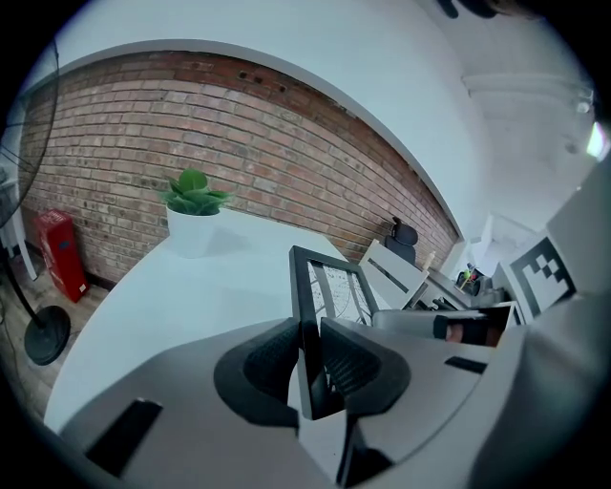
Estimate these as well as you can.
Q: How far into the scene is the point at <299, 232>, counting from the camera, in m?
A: 0.702 m
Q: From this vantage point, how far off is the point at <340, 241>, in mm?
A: 943 mm
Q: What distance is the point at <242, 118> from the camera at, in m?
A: 0.480 m
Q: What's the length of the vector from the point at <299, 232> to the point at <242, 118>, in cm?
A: 59.2 cm
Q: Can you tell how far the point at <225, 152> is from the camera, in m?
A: 0.523 m
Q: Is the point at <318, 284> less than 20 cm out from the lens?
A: Yes
